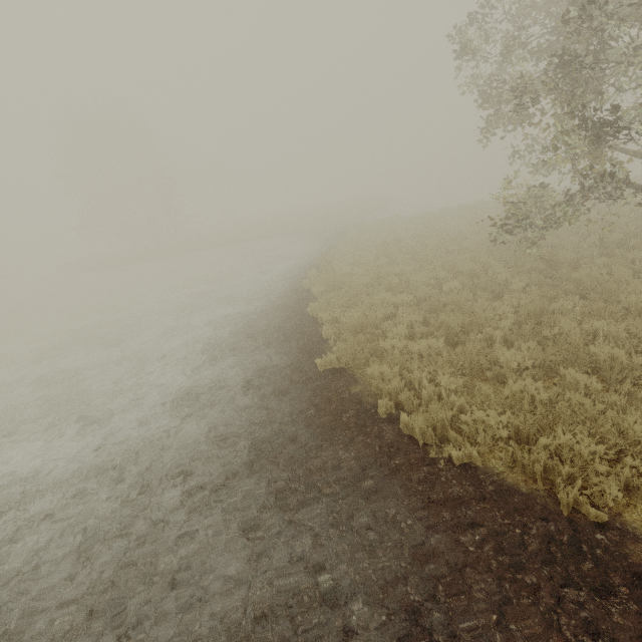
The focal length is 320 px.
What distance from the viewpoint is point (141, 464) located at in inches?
212

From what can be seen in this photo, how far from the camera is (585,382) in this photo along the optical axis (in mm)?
4445

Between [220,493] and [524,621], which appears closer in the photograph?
[524,621]

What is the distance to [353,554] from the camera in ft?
11.3

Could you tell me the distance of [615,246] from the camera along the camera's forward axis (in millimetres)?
9867

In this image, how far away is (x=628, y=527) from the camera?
10.4 ft

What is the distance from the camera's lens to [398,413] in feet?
17.3

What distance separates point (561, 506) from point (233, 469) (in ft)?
13.6

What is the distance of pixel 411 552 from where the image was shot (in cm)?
336

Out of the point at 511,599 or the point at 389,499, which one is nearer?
the point at 511,599

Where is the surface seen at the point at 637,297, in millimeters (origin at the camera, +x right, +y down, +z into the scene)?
(6058, -451, 6145)

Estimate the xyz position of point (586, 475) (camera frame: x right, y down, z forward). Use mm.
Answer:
(2977, 1739, 3602)

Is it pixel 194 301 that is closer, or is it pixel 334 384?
pixel 334 384

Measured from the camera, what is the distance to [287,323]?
9.85m

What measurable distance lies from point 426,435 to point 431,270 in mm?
6697

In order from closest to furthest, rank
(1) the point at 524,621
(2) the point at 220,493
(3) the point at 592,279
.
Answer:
(1) the point at 524,621
(2) the point at 220,493
(3) the point at 592,279

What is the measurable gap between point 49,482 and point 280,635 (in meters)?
4.93

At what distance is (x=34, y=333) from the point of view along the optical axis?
50.1ft

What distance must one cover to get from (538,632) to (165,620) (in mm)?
3438

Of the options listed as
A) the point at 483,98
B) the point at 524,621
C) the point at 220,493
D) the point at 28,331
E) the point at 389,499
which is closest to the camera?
the point at 524,621

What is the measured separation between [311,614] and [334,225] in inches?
1193
